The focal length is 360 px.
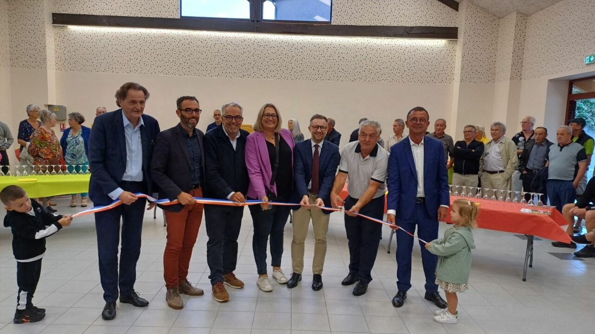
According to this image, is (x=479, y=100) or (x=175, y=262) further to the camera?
(x=479, y=100)

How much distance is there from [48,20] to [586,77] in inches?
510

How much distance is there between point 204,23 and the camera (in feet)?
31.3

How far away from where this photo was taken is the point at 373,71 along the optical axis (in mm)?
9977

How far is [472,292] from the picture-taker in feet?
12.2

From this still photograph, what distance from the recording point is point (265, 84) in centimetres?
999

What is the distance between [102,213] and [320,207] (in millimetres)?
1868

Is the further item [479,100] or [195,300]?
[479,100]

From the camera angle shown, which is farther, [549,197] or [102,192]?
[549,197]

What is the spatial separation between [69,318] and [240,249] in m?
2.26

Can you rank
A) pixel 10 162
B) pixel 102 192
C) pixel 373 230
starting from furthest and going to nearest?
pixel 10 162
pixel 373 230
pixel 102 192

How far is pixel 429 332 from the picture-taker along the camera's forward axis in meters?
2.89

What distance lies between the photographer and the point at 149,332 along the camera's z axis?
275cm

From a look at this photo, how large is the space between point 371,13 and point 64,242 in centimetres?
883

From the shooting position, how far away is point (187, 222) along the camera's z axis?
322 centimetres

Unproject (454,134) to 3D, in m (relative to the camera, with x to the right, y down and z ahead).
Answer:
(4.33, -0.90, 9.81)

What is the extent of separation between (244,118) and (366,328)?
27.2 ft

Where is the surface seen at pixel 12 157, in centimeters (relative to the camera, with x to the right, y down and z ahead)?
(-747, -25, 934)

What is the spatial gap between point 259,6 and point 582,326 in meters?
9.38

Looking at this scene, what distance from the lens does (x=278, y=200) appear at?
3488 mm

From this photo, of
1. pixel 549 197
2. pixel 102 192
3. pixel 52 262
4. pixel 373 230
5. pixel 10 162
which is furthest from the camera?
pixel 10 162

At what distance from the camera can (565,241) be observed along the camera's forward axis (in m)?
3.88

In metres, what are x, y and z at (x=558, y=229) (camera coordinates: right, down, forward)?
(2.79, 0.67, 3.82)
